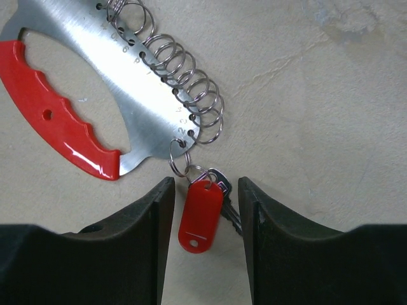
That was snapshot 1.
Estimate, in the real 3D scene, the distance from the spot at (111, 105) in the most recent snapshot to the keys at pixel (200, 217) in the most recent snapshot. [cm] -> 9.0
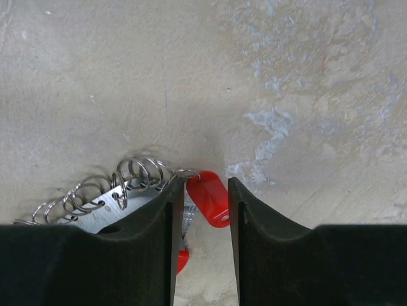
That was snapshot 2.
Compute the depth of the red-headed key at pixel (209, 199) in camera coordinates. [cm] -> 15.0
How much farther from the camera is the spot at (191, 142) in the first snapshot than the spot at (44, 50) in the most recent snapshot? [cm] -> 3.4
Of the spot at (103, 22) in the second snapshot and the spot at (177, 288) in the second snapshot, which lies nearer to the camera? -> spot at (103, 22) in the second snapshot
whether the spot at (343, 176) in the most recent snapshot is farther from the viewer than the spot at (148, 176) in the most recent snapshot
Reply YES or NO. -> YES
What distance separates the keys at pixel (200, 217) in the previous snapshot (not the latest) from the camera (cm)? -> 15.4
